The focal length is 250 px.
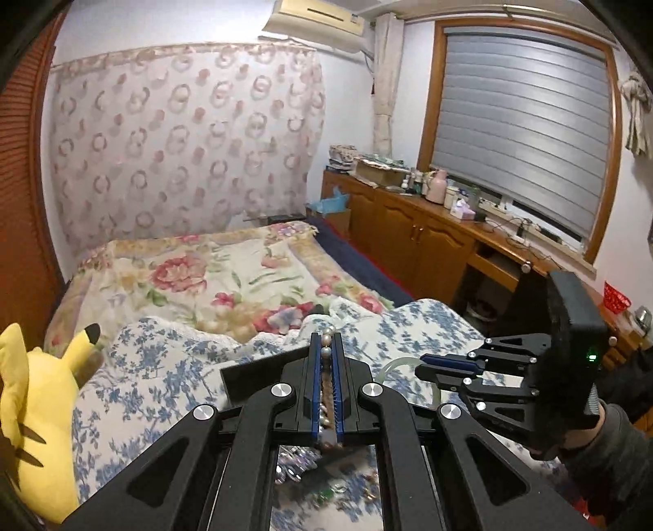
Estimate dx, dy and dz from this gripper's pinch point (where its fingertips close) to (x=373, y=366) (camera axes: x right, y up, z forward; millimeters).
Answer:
(68, -92, 212)

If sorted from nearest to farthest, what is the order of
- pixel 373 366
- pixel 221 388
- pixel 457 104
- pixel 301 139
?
pixel 221 388 → pixel 373 366 → pixel 457 104 → pixel 301 139

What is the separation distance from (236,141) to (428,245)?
1.60 meters

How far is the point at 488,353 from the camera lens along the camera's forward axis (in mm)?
188

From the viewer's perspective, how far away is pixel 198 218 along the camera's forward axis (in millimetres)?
1815

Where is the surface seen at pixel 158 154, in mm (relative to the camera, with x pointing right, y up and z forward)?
(-1229, 904, 1371)

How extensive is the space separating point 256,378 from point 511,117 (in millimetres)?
1961

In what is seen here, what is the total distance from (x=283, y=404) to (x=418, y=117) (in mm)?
2247

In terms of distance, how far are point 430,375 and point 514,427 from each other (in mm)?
92

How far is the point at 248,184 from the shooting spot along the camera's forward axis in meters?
1.90

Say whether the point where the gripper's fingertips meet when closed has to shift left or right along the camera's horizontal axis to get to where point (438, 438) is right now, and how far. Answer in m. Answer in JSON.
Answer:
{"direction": "right", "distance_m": 0.034}

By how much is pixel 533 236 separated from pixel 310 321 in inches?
57.71

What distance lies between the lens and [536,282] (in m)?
0.60

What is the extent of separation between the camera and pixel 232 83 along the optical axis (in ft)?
4.50

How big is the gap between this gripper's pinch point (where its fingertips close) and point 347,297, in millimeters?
807

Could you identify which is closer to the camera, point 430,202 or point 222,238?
point 222,238

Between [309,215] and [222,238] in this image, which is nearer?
[222,238]

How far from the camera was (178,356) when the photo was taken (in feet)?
1.78

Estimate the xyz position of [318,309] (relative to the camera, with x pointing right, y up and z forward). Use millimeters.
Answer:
(-26, -102, 806)

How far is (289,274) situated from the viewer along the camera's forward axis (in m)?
1.05

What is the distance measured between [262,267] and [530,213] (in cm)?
167.3

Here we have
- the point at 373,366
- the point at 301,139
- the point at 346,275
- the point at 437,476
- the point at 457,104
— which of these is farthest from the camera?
the point at 301,139

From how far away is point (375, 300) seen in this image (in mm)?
945

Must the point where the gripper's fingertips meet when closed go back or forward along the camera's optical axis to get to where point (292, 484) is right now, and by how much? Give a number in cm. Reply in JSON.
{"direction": "forward", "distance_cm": 6.0}

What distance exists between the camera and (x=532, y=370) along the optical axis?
0.499 ft

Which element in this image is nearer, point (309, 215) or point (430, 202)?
point (430, 202)

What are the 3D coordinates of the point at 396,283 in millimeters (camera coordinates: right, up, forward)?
(306, -24, 1078)
